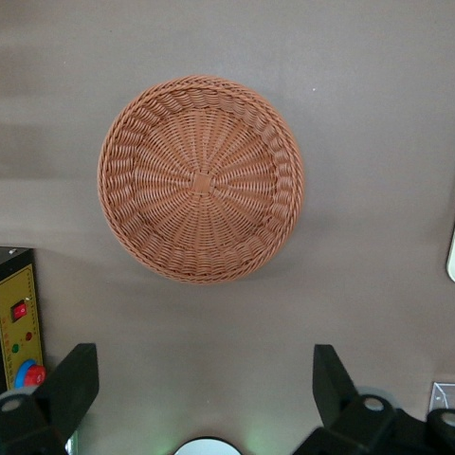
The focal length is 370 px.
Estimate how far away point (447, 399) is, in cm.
65.1
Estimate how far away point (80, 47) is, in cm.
53.3
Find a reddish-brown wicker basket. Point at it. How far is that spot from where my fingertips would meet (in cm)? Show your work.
Where the fingertips would meet: pixel (208, 350), depth: about 16.3 cm
Reddish-brown wicker basket: pixel (200, 166), depth: about 55.8 cm
Ahead = object depth - fingertip depth = 55.8 - 16.3 = 39.5 cm
Right of the fingertips: about -4.1 cm
Down from the fingertips: about -15.3 cm
Straight-line distance = sqrt(ahead^2 + right^2 + down^2) = sqrt(39.5^2 + (-4.1)^2 + (-15.3)^2) = 42.6 cm
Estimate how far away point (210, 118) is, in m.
0.538
